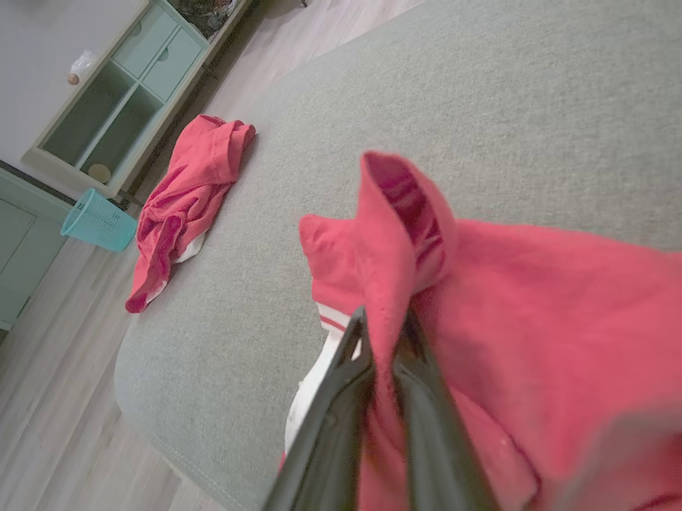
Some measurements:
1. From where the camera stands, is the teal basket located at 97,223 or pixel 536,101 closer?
Closer: pixel 536,101
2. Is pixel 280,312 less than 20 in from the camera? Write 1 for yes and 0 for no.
1
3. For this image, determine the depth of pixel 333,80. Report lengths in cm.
Approximately 35.9 cm.
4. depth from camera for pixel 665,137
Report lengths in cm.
Around 12.9 cm.
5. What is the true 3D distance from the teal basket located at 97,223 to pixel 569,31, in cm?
About 188.4 cm, straight-line.
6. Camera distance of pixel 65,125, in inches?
The depth is 68.7 in.
